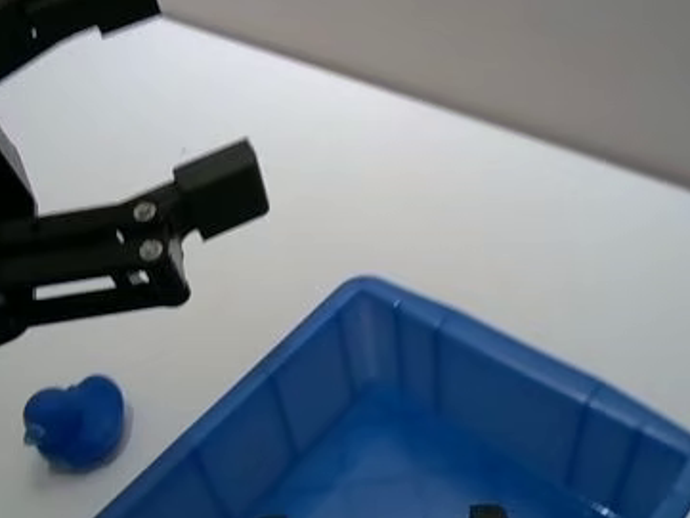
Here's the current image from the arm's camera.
Hey, how wide's the small blue doll (inches)? Reply in plain English. Answer: My estimate is 2.0 inches.
Depth of the small blue doll from the viewer (inches)? Reply in plain English. Answer: I'd say 14.9 inches.
